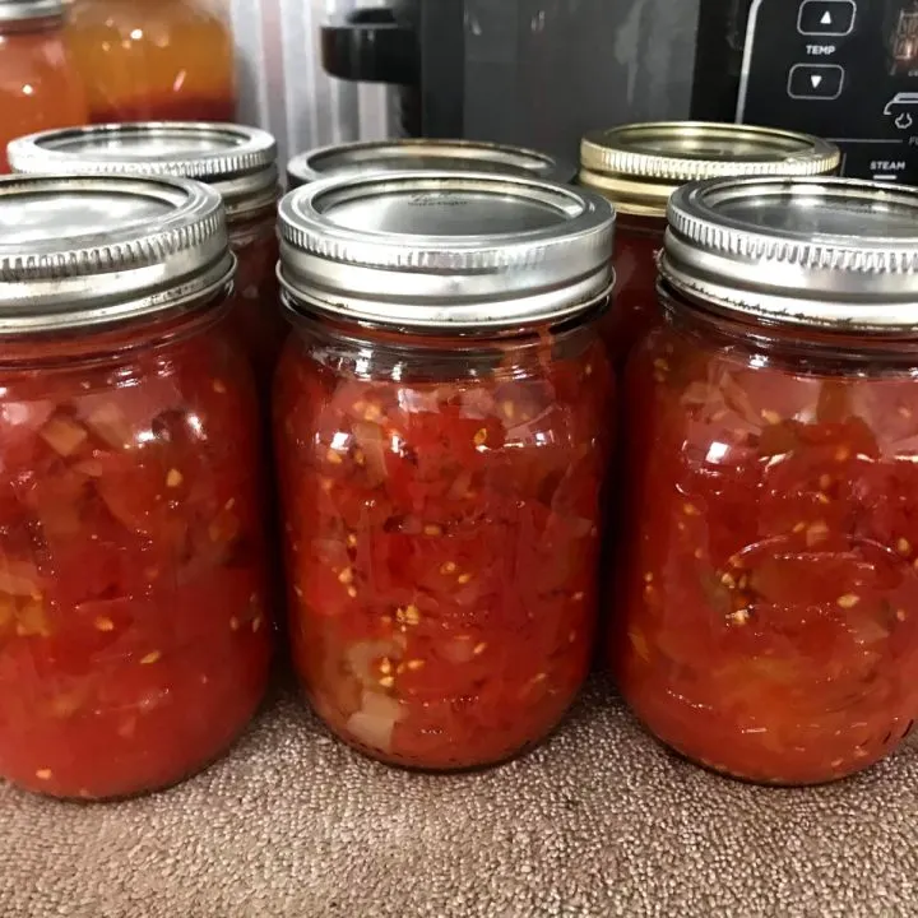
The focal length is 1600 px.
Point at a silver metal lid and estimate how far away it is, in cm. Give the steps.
Location: (445, 250)
Opposite edges: (282, 245), (608, 253)
Size in the image = √((608 - 282)² + (253 - 245)²) = 326 px
Physical size ≈ 7.1 cm
Distance = focal length × physical size / size in the image = 1600 × 7.1 / 326 = 34.8 cm
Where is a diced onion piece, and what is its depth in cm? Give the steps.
Location: (375, 721)
Opposite edges: (367, 745), (384, 695)
Size in the image = √((384 - 367)² + (745 - 695)²) = 53 px
Physical size ≈ 1.3 cm
Distance = focal length × physical size / size in the image = 1600 × 1.3 / 53 = 39.2 cm
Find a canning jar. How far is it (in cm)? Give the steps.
Location: (443, 458)
Opposite edges: (437, 769), (448, 172)
Size in the image = √((448 - 437)² + (769 - 172)²) = 597 px
Physical size ≈ 13.8 cm
Distance = focal length × physical size / size in the image = 1600 × 13.8 / 597 = 37.0 cm
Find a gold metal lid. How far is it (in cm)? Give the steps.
Location: (692, 160)
Opposite edges: (580, 167), (838, 149)
Size in the image = √((838 - 580)² + (167 - 149)²) = 259 px
Physical size ≈ 6.7 cm
Distance = focal length × physical size / size in the image = 1600 × 6.7 / 259 = 41.4 cm
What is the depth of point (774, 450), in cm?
35.5
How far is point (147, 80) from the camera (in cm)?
49.7
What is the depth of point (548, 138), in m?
0.46
